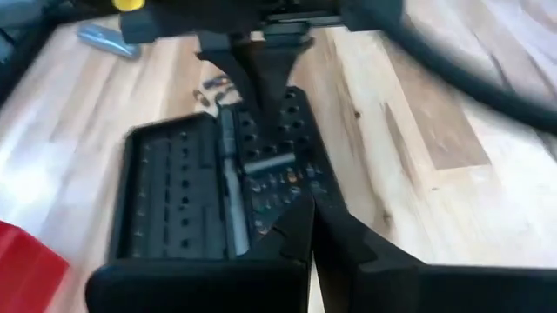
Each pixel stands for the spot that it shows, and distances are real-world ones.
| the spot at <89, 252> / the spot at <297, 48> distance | 9.3 inches |
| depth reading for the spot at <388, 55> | 12.3 inches |
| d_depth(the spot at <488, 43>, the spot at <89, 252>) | 2.3 inches |
